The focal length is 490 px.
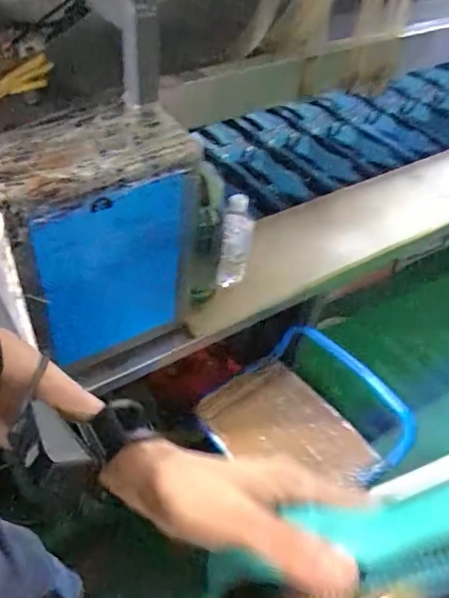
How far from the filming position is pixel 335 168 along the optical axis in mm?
1605

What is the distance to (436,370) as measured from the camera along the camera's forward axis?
1929 millimetres

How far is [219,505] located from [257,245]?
105.5cm

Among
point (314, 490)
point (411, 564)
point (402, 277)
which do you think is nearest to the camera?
point (411, 564)

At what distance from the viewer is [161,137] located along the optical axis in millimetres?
725

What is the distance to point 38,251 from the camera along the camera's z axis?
668 mm

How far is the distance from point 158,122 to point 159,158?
0.093m

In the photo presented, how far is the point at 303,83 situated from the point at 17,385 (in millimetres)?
952

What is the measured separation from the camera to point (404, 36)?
108.8 centimetres

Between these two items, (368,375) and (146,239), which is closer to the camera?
(146,239)

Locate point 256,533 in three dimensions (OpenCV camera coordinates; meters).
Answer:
(0.015, 0.117, 0.247)

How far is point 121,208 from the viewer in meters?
0.722

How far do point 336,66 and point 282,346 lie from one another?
2.037 ft

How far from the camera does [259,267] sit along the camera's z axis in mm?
1326

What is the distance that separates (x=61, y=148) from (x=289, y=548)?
613 millimetres

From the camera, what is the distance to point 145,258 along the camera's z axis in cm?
84.5

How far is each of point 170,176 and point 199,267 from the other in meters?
0.275

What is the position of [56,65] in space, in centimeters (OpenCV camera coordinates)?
(-28.2, -39.0, 80.4)

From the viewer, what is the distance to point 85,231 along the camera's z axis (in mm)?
708

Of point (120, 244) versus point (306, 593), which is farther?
point (120, 244)

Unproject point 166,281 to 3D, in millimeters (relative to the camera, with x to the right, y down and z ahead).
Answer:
(-111, -33, 907)

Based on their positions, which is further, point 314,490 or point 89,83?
point 89,83

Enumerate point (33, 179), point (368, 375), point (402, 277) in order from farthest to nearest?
point (402, 277) > point (368, 375) > point (33, 179)
